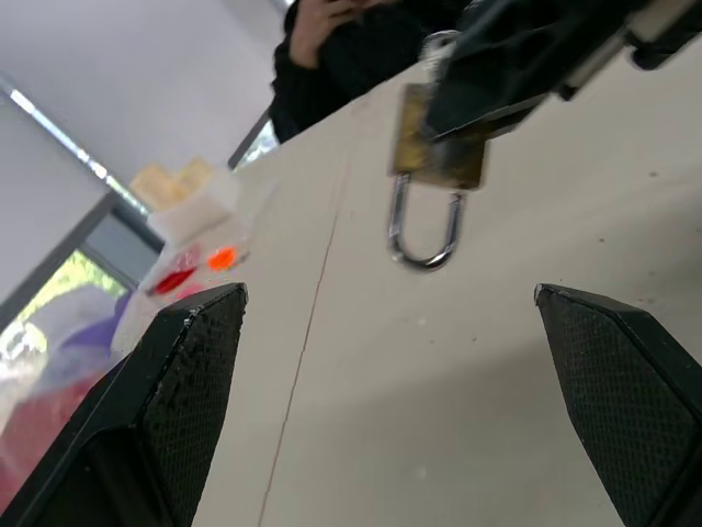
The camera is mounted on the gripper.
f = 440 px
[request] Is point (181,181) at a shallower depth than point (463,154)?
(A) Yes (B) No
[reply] (B)
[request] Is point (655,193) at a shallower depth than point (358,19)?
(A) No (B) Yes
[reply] (B)
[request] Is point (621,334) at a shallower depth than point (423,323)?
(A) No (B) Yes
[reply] (B)
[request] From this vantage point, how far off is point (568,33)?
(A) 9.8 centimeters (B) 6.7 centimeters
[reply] (A)
